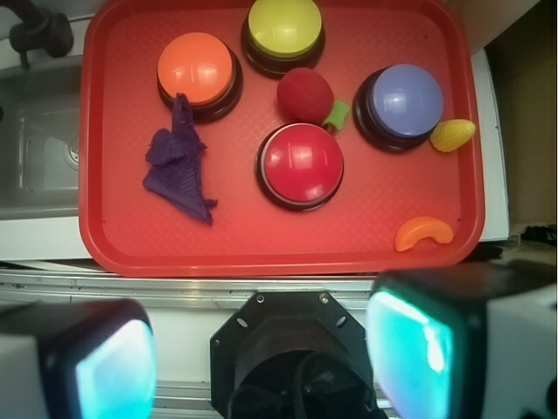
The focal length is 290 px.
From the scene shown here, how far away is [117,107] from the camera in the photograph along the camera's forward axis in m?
0.293

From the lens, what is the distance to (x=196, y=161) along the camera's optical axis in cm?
27.0

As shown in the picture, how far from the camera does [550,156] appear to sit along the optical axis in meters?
0.270

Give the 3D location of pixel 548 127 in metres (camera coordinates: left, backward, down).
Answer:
(-0.299, -0.268, -0.091)

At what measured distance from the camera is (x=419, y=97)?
0.881 feet

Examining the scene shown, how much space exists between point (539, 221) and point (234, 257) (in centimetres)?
33.3

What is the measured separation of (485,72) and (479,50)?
36 millimetres

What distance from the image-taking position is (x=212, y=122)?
0.968 feet

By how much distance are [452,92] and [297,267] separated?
0.260m

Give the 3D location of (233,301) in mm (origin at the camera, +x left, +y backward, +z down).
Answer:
(31, -283, 86)

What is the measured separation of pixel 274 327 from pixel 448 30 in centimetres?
37.0

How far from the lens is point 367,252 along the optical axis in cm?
29.4

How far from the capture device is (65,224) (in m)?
0.291

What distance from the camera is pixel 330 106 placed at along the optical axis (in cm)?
26.9

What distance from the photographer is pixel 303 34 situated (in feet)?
0.885

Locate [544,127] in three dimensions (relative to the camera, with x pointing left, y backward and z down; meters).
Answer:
(-0.299, -0.273, -0.093)

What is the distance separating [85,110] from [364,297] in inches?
13.25

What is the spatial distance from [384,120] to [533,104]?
185 millimetres
